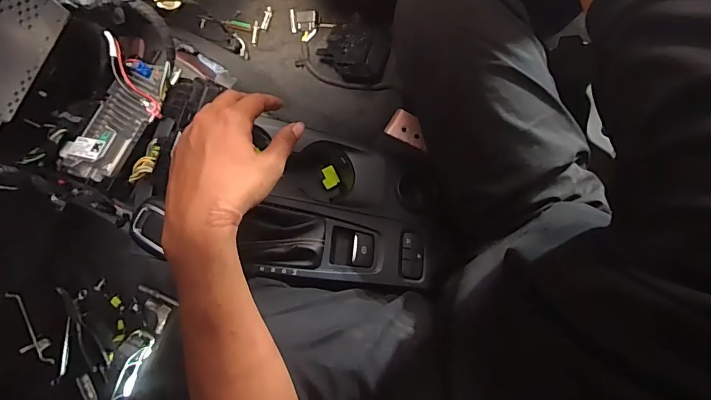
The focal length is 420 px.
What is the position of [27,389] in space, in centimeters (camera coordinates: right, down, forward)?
(-68.7, 39.7, 88.4)

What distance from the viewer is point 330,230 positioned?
550 millimetres

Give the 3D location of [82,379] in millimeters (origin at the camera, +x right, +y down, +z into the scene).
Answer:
(-577, 379, 891)

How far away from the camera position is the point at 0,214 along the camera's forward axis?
0.852 metres

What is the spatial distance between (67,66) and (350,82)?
48.7 cm

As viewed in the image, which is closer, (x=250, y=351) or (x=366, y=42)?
(x=250, y=351)

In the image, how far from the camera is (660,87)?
187 mm

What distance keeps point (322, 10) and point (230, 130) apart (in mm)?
677

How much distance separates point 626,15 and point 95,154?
0.548m

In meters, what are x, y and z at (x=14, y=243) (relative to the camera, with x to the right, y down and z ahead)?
(-0.711, 0.090, 0.880)

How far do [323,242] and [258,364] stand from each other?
0.212 metres

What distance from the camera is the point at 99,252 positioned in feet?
3.019

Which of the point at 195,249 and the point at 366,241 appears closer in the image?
the point at 195,249

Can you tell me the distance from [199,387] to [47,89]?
1.527ft

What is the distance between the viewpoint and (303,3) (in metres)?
0.929

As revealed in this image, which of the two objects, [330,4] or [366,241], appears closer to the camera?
[366,241]

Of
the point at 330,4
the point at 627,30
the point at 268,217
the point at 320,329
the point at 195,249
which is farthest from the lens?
the point at 330,4

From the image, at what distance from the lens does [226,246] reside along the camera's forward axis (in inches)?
12.87

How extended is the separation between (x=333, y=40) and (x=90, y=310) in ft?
2.525

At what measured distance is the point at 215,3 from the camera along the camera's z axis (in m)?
0.933

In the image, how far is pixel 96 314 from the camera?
35.64 inches

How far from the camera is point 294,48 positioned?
0.920 m

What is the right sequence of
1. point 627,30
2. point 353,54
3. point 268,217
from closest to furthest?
1. point 627,30
2. point 268,217
3. point 353,54
